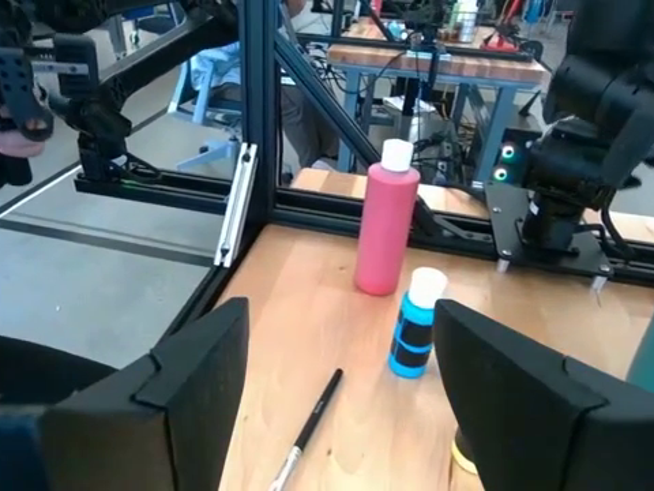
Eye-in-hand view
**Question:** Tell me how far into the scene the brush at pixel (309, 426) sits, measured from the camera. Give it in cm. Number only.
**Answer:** 33.8

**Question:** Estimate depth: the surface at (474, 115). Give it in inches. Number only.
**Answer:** 101.0

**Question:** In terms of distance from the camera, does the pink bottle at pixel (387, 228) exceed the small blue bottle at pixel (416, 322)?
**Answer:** Yes.

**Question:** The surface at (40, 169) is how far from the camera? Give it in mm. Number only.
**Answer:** 2444

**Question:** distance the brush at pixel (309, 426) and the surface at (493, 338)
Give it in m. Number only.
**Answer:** 0.284

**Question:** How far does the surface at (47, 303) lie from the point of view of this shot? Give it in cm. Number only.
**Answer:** 157.1

